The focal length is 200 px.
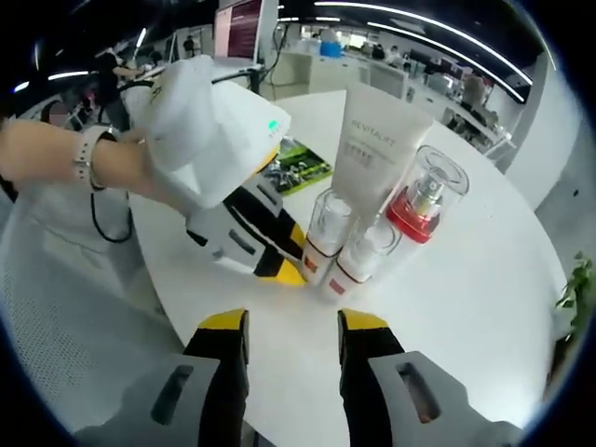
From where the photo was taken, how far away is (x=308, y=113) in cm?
49.6

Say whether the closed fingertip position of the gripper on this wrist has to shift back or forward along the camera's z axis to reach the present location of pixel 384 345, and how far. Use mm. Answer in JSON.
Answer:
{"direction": "back", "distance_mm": 65}

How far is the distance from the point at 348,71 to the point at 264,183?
8.259 feet

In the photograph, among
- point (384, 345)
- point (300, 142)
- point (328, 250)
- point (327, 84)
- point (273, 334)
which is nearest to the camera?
point (384, 345)

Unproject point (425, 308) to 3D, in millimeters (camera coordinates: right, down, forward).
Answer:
(167, 107, 195)

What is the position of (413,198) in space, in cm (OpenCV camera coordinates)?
(7.4, -1.6, 10.7)

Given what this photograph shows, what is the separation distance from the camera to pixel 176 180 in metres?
0.085

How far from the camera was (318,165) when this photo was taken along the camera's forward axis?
339mm

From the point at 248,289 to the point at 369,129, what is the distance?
0.623 feet

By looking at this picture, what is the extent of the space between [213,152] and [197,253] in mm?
181

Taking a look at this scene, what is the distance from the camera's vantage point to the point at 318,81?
224.7 cm

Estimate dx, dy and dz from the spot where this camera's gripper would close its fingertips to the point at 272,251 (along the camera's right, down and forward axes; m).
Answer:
(-0.030, -0.033, 0.037)

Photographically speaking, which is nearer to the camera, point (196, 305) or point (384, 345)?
point (384, 345)

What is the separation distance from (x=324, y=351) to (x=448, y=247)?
0.257 metres

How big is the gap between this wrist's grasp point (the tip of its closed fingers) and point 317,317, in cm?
7.7

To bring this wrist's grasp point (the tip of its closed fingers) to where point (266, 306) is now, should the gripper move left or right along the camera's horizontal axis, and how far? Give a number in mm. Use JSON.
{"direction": "left", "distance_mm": 40}

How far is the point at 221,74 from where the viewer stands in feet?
1.234

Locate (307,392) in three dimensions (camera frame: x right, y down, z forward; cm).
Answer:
(1.3, 16.4, 14.1)

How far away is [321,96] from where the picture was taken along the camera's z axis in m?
0.618

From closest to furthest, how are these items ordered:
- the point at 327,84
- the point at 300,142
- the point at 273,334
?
the point at 273,334 → the point at 300,142 → the point at 327,84

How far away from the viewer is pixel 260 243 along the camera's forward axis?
0.157 meters

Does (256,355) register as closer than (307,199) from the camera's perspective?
Yes

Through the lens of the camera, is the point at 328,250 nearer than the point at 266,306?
Yes

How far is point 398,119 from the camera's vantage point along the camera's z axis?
9.0cm

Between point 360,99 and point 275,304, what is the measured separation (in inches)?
7.86

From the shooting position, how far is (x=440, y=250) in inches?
9.82

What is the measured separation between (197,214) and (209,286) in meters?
0.119
